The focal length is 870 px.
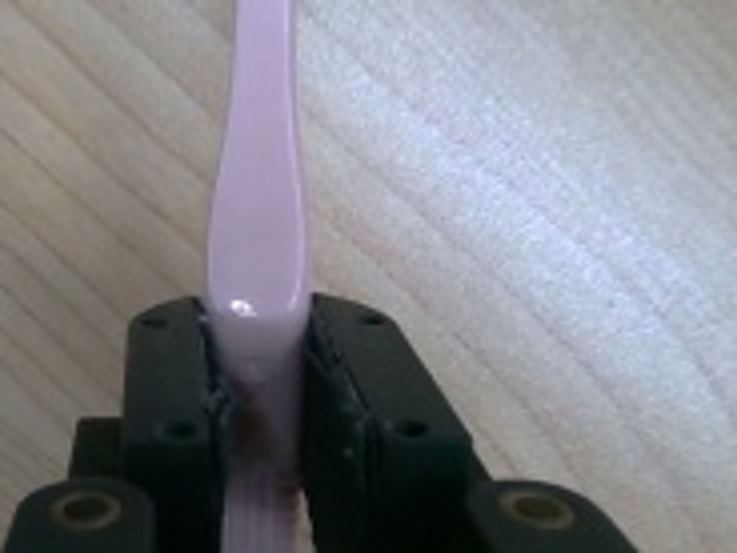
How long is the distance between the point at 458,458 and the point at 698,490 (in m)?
0.09

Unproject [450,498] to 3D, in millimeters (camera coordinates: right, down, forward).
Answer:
(7, 19, 78)

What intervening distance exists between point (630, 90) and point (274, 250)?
0.08 meters

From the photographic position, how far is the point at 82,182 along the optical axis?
13.9cm

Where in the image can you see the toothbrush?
[258, 218]

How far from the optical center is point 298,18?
0.14m

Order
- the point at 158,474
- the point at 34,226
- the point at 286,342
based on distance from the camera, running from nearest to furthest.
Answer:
the point at 158,474
the point at 286,342
the point at 34,226

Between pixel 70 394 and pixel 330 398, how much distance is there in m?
0.07

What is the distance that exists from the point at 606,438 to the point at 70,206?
0.10m

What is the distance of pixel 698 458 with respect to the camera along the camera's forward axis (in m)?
0.15

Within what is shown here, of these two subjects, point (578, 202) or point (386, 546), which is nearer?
point (386, 546)

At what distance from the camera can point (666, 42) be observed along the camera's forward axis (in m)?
0.15

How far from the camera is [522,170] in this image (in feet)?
0.49

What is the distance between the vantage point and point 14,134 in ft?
0.45

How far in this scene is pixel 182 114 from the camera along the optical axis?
14.1cm

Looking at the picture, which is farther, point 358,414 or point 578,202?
point 578,202

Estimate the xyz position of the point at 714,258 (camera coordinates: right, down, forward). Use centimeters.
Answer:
(5.3, -0.3, 15.3)

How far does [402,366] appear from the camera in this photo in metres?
0.09
